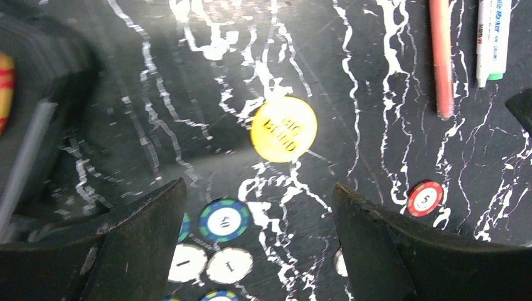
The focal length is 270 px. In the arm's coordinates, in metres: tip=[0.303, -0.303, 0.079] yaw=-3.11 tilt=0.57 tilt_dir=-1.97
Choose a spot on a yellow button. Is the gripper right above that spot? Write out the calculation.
Yellow button: at (283, 128)
Where the gripper would land: (237, 148)
Offset right in the image: about 0.035 m
Offset up in the image: about 0.013 m
Image right, in the arm's axes = (cos(yaw), sin(yaw)) = (cos(-3.11), sin(-3.11)) = (-1.000, -0.032)
Image up, in the arm's axes = (-sin(yaw), cos(yaw)) = (0.032, -1.000)
Move = offset right * image right + offset up * image up = 0.035 * (-1.000, -0.032) + 0.013 * (0.032, -1.000) = (-0.035, -0.014) m
New position = tip + move = (0.303, -0.303) + (-0.035, -0.014) = (0.268, -0.317) m
Distance to move = sqrt((-0.035)^2 + (-0.014)^2) = 0.038 m
Lined up (within 0.02 m)? 0.038 >= 0.02, so no
